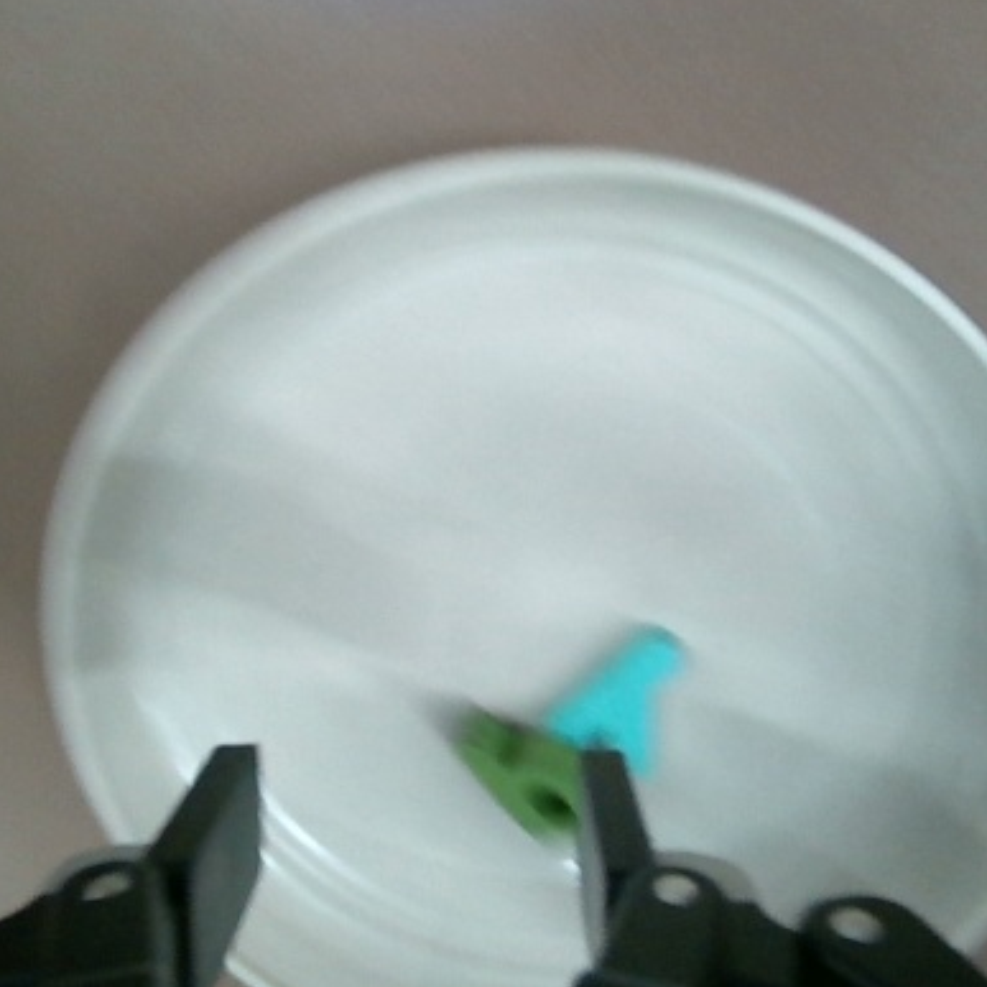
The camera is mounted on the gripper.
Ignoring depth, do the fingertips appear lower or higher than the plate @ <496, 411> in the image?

lower

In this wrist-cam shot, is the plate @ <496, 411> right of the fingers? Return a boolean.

true

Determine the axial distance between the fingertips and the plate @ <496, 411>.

3.8 cm

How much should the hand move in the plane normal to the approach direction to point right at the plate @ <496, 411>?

right by 1.3 cm and up by 6.2 cm

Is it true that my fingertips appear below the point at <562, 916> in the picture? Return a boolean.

false

